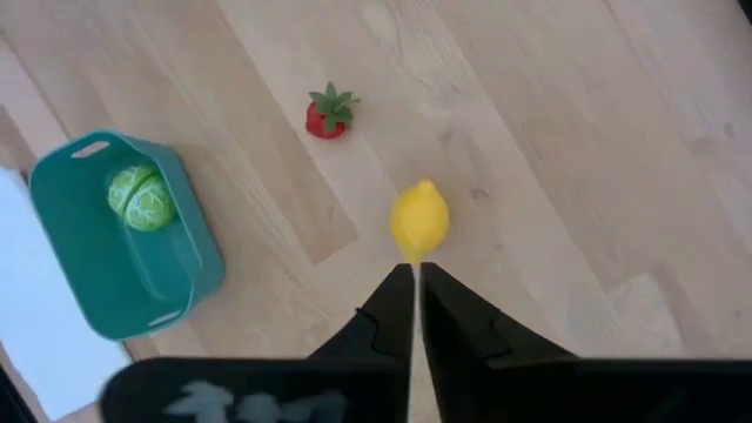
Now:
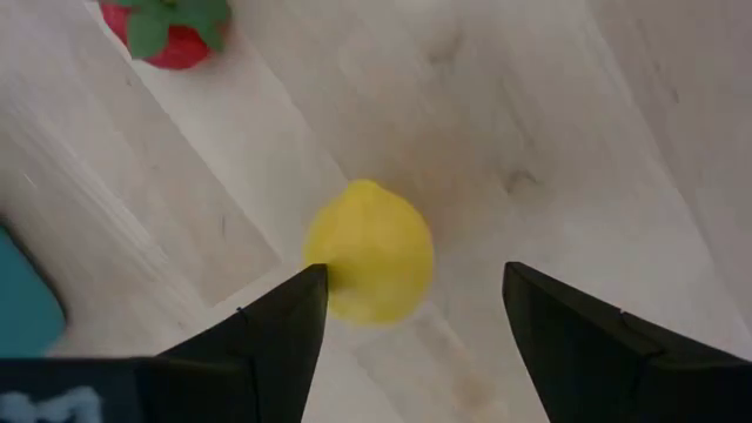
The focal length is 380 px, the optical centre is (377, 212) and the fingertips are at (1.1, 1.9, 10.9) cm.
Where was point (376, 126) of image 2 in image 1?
[414, 168]
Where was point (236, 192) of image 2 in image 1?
[341, 199]
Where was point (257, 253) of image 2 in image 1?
[346, 233]
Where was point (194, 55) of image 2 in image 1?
[340, 134]
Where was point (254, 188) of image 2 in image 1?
[351, 198]
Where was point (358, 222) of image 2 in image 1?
[422, 201]
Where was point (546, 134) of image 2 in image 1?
[490, 173]
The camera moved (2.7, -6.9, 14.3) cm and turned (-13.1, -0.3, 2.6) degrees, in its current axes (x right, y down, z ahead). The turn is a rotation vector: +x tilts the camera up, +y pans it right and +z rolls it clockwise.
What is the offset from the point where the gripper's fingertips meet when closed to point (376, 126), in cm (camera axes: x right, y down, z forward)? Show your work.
Match in image 1: (414, 168)
Lens distortion: small
With the camera's turn undone = (414, 168) rotated by (13.1, 0.3, -2.6) degrees = (414, 74)
Shift in y = 74 - 126 = -52 px
Pixels from centre = 74 - 212 = -138 px
Depth = (focal length * move down - pixels from centre * move ahead) / shift = (380 * (-6.9) - (-138) * 14.3) / (-52) = (-2622 - (-1973.4)) / (-52) = -648.6 / (-52) = 12.5 cm
Right of the camera = (x - centre x) * depth / focal length = (376 - 377) * 12.5 / 380 = 0.0 cm
Down from the camera = (y - centre y) * depth / focal length = (126 - 212) * 12.5 / 380 = -2.8 cm
From the fingertips = (right, down, depth) - fingertips = (0.0, -2.8, 12.5) - (1.1, 1.9, 10.9) = (-1.1, -4.7, 1.6) cm
Between the fingers? no
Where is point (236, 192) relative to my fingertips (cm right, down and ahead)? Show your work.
Match in image 1: (341, 199)
Lens distortion: small
With the camera's turn undone = (341, 199) rotated by (13.1, 0.3, -2.6) degrees = (339, 112)
Shift in x = 339 - 236 = 103 px
Pixels from centre = 339 - 377 = -38 px
Depth = (focal length * move right - pixels from centre * move ahead) / shift = (380 * 2.7 - (-38) * 14.3) / 103 = (1026 - (-543.4)) / 103 = 1569.4 / 103 = 15.2 cm
Right of the camera = (x - centre x) * depth / focal length = (236 - 377) * 15.2 / 380 = -5.6 cm
Down from the camera = (y - centre y) * depth / focal length = (192 - 212) * 15.2 / 380 = -0.8 cm
From the fingertips = (right, down, depth) - fingertips = (-5.6, -0.8, 15.2) - (1.1, 1.9, 10.9) = (-6.7, -2.7, 4.3) cm
Between the fingers? no
